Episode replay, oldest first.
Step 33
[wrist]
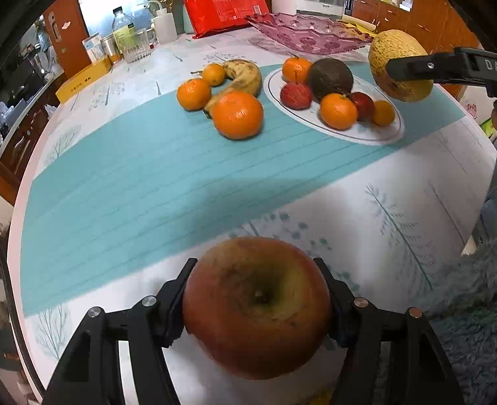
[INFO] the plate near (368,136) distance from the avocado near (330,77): 7.6 cm
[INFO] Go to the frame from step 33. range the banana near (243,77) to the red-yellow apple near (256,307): 21.8 cm
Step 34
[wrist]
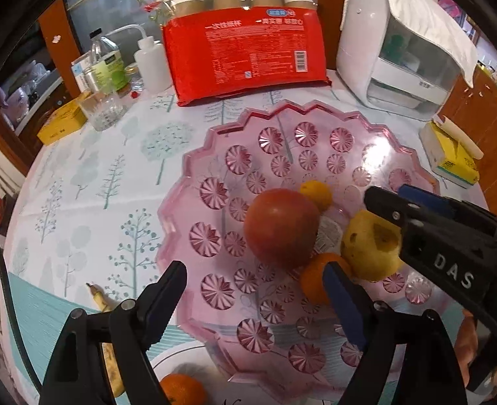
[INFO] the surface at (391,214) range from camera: 10.7 cm
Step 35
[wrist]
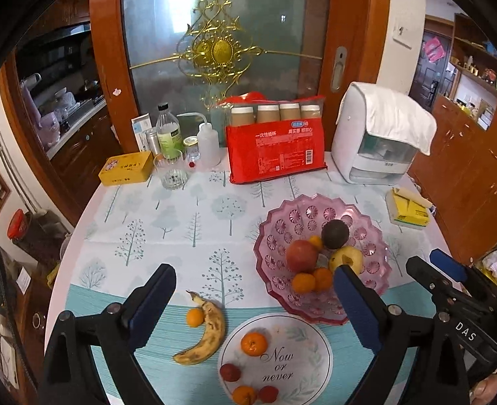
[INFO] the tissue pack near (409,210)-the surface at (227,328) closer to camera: the surface at (227,328)
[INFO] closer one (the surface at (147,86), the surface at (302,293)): the surface at (302,293)
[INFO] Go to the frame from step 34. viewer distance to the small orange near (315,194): 19.0 cm
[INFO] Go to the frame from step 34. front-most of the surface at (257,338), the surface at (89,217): the surface at (257,338)
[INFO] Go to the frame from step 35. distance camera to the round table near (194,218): 47.5 cm
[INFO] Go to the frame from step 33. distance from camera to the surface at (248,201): 14.9 cm
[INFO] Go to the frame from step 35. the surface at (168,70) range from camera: 49.4 cm
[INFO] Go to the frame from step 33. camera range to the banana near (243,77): 19.3 cm
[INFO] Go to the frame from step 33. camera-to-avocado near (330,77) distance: 17.1 cm
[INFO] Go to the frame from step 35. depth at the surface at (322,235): 37.6 cm
